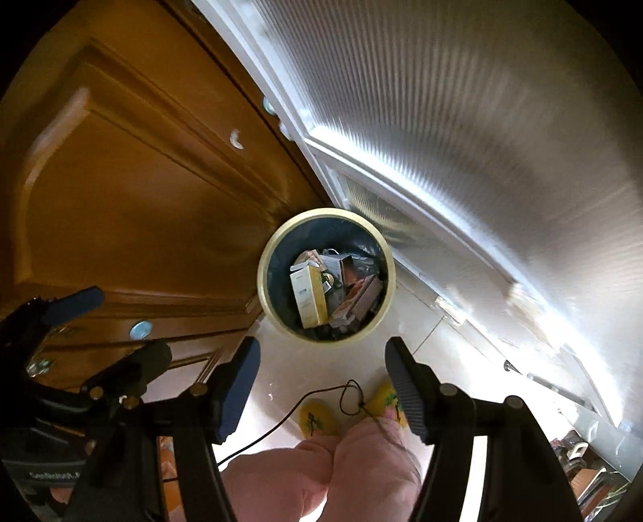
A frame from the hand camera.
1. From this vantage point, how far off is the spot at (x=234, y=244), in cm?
36.0
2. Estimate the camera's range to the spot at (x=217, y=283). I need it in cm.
38.5
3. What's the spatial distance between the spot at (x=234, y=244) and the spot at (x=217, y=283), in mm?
77
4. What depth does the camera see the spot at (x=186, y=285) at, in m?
0.321
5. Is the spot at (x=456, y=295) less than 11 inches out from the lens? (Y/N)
N
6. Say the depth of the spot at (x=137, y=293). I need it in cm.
24.5
